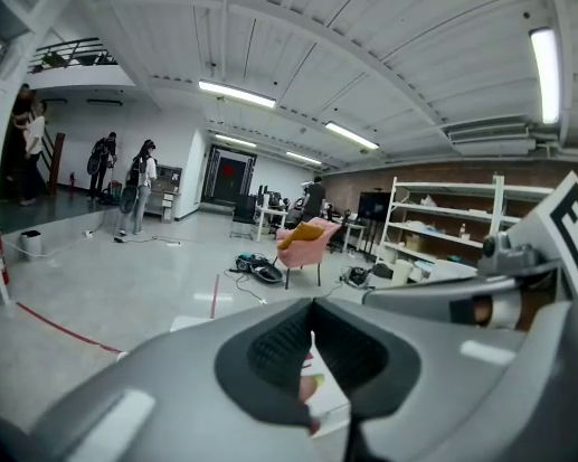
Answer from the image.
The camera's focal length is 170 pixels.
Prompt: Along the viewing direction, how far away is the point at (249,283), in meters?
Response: 1.940 meters

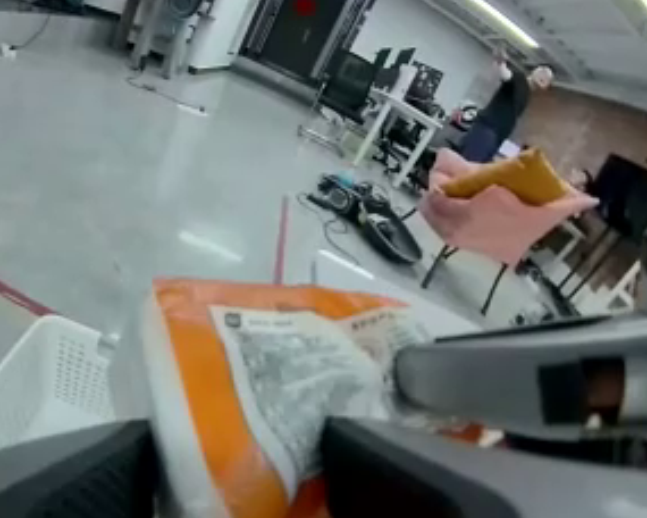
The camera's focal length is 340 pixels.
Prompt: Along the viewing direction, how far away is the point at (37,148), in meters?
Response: 0.919 meters

